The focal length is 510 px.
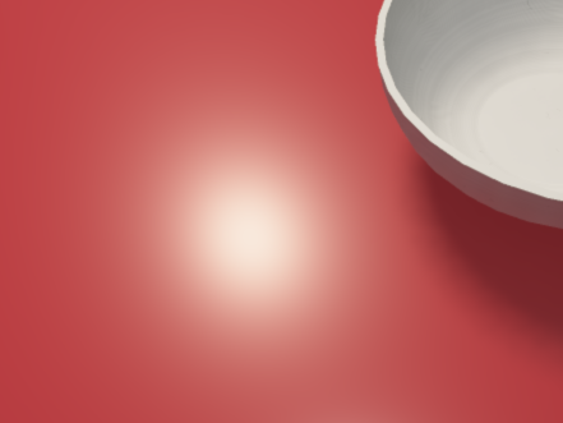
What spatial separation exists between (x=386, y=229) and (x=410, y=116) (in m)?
0.067

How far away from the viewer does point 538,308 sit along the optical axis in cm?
22.0

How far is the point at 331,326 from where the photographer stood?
0.228 metres

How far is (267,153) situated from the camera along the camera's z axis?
281 mm

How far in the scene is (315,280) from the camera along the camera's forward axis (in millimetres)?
240

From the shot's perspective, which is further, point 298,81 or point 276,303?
point 298,81

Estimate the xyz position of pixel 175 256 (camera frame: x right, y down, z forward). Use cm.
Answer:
(-5.4, 2.3, 25.8)

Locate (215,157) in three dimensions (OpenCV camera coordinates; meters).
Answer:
(-0.037, -0.030, 0.286)

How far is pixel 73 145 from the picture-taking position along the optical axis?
30.7 centimetres

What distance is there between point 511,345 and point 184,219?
0.161 metres

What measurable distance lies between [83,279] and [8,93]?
6.50 inches

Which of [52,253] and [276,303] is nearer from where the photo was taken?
[276,303]

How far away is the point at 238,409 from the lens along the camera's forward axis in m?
0.215

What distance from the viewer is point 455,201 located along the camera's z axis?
0.822 feet

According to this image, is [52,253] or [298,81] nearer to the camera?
[52,253]

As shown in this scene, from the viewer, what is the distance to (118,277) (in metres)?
0.256

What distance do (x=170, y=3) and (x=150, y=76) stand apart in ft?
0.222
